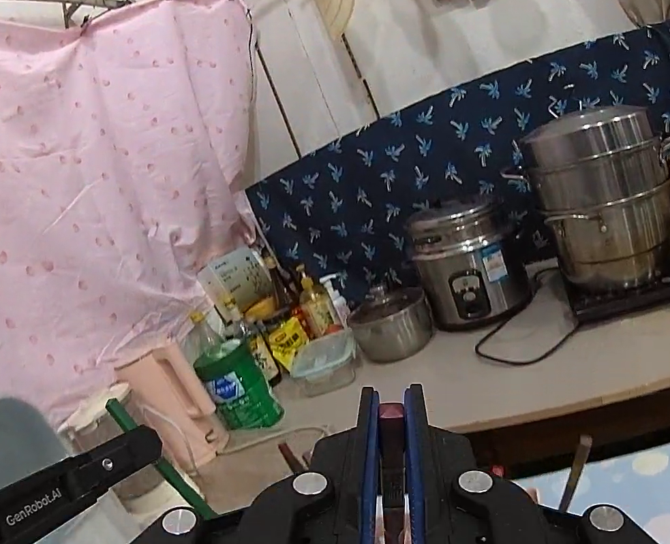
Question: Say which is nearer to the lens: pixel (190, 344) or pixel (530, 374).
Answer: The closer one is pixel (530, 374).

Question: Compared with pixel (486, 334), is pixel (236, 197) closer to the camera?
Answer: No.

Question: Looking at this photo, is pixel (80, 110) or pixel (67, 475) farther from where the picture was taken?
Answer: The more distant is pixel (80, 110).

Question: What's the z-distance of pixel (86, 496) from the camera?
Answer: Pixel (86, 496) sits about 0.112 m away.

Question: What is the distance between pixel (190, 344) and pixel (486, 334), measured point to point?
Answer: About 0.713 m, straight-line.

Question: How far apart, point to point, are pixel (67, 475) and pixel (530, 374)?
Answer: I'd say 0.667 m.

